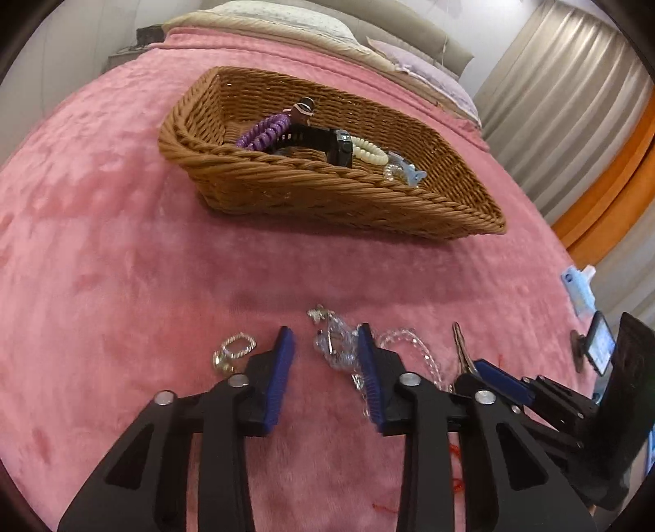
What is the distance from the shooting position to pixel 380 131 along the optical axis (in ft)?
0.871

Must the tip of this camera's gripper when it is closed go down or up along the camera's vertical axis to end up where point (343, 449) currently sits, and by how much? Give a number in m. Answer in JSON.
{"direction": "down", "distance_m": 0.051}

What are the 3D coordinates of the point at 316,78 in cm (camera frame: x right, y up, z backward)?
(-2.8, 48.4, -49.8)

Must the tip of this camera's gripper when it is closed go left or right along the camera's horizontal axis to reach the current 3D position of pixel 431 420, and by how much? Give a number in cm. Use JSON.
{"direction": "right", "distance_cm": 3.0}

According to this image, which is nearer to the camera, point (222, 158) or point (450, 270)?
point (222, 158)

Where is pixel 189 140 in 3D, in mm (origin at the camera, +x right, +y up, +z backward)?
(-64, 60, -92)

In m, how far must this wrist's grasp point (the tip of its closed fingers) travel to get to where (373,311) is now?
0.038

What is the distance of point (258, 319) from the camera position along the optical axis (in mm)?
122

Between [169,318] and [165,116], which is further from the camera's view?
[165,116]

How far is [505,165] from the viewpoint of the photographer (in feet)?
4.951

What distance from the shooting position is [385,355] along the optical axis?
0.094m

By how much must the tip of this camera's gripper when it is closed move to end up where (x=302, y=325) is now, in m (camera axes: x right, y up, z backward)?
(-0.013, 0.006, 0.001)

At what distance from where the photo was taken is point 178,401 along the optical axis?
6.4cm

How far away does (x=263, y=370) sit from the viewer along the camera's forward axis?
0.275 ft

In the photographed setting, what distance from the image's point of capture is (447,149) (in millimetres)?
260

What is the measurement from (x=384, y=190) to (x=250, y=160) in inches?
2.77

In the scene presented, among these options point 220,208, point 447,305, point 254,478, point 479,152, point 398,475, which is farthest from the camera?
point 479,152

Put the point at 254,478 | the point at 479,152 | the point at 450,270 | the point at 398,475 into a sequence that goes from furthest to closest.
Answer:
the point at 479,152, the point at 450,270, the point at 398,475, the point at 254,478

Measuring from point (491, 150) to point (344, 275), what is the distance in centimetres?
225.9

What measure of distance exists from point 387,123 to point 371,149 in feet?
0.198

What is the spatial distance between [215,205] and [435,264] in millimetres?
181

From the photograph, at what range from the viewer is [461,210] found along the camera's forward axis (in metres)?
0.160

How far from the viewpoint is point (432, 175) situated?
0.899ft

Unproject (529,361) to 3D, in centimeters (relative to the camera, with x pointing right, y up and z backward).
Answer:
(22.2, -9.9, -19.6)

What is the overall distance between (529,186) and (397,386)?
2.039 metres

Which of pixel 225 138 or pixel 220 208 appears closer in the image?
pixel 220 208

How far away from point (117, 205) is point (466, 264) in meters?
0.306
